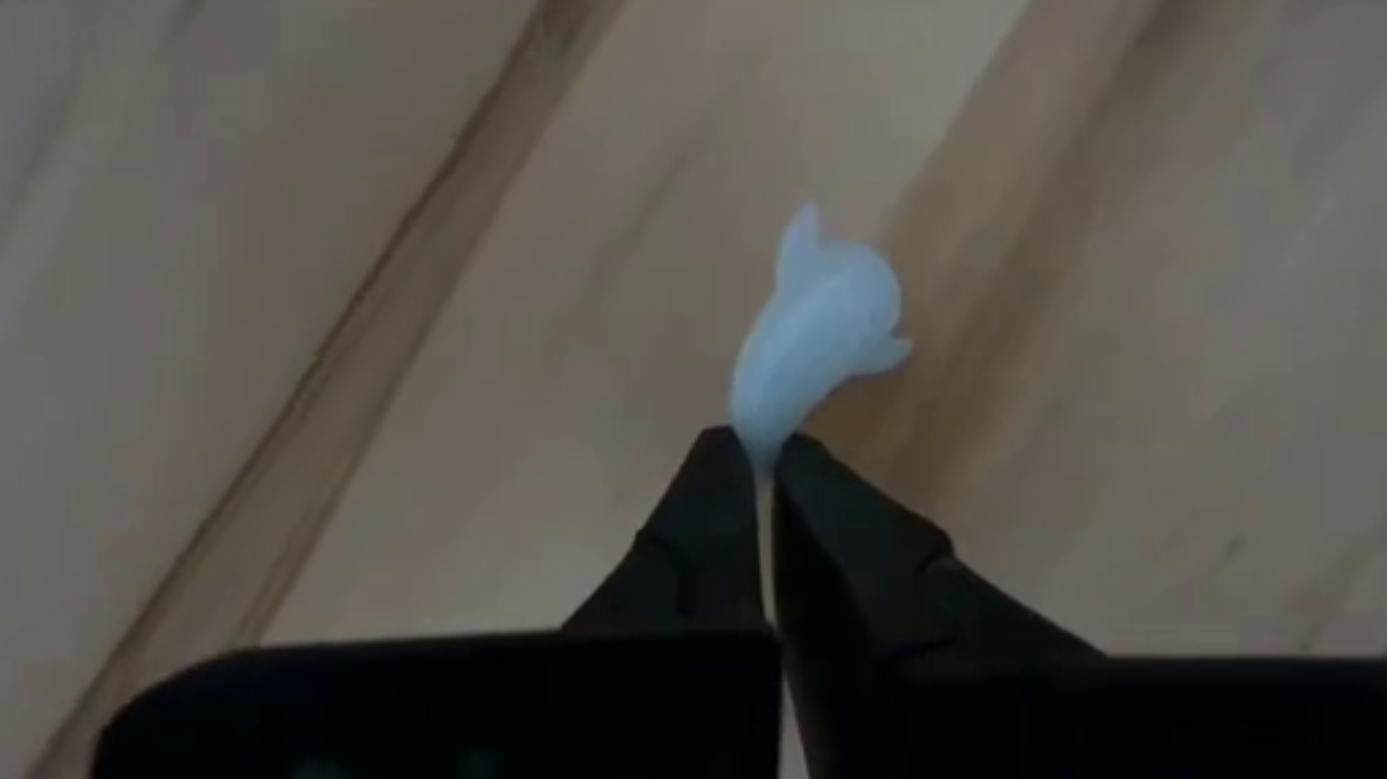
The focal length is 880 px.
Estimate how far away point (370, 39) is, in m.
0.108
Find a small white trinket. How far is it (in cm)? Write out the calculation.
Pixel: (812, 346)
Endpoints: (731, 376), (887, 258)
Apparent size = √((887 − 731)² + (376 − 258)²) = 196 px
Actual size ≈ 2.5 cm
Depth = focal length × actual size / apparent size = 880 × 2.5 / 196 = 11.2 cm
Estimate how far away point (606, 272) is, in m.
0.112
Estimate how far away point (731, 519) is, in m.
0.080
